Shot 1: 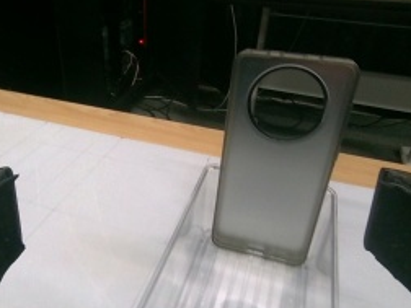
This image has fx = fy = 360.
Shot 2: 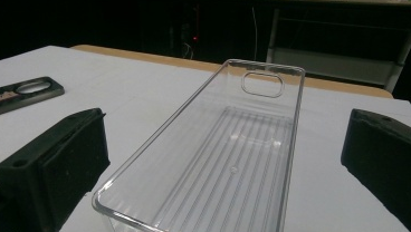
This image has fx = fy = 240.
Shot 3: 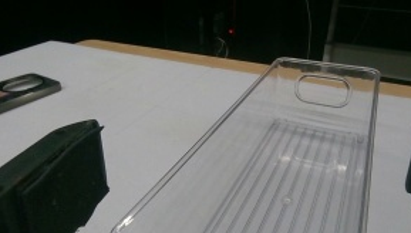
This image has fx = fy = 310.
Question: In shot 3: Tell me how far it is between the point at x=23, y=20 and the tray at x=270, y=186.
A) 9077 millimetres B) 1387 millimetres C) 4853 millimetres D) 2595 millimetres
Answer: B)

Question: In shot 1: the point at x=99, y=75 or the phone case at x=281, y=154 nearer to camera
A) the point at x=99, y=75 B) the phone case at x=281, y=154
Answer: B)

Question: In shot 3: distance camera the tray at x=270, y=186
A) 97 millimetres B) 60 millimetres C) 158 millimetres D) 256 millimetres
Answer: D)

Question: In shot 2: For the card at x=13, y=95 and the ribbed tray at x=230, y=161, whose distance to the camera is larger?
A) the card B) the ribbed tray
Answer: A)

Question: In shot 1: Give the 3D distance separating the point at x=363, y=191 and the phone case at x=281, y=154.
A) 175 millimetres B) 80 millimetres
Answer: A)

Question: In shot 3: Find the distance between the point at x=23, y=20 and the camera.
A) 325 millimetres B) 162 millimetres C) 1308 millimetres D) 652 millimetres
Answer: C)

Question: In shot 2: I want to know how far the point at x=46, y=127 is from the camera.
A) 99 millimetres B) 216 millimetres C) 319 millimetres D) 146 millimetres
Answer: C)

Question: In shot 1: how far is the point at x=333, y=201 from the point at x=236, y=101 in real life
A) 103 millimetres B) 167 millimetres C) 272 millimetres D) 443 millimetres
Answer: A)

